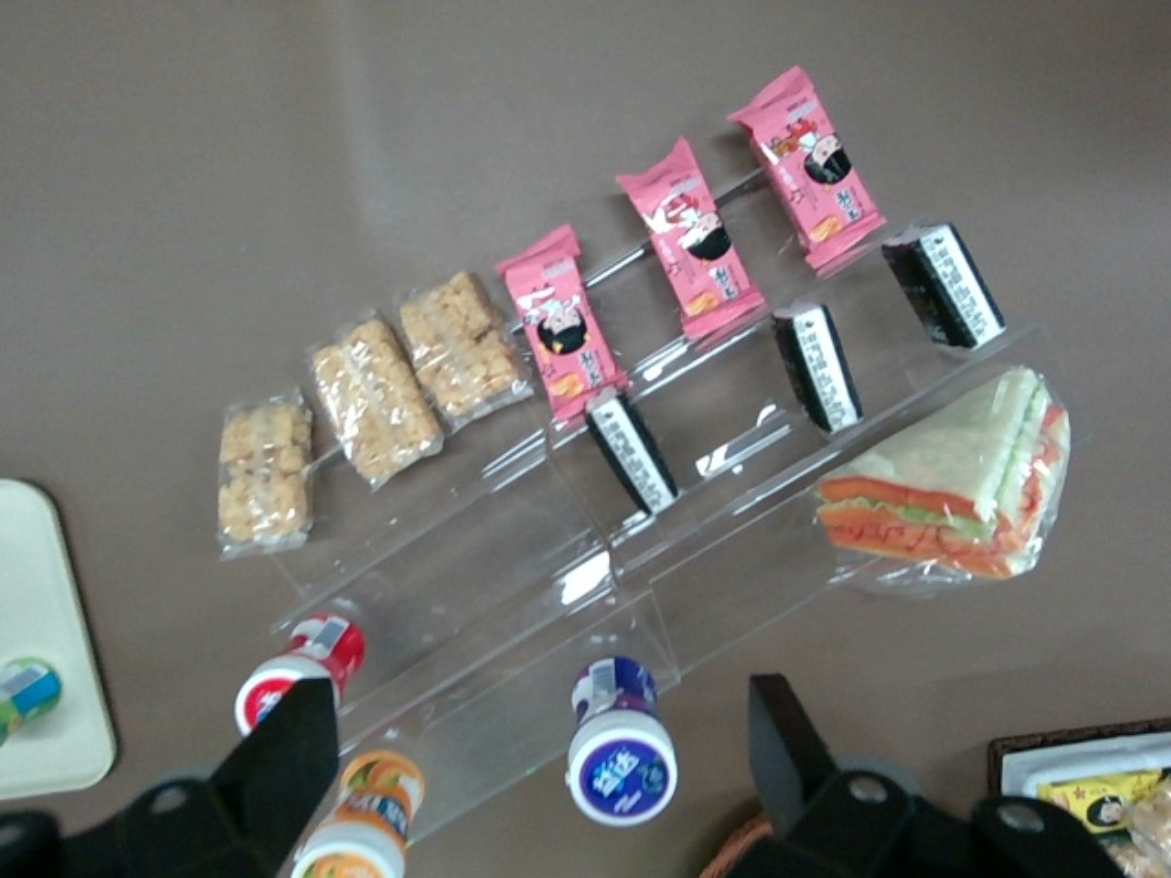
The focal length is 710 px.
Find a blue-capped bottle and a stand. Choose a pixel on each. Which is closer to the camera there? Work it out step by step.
Blue-capped bottle: at (619, 754), depth ≈ 35.0 cm
Stand: at (604, 547), depth ≈ 57.1 cm
Compare the depths: 35.0 < 57.1
Closer: blue-capped bottle
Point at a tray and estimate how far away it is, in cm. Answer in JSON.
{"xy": [41, 577], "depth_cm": 56.6}
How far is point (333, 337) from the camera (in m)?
0.54
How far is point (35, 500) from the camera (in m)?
0.55
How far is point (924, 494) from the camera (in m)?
0.33
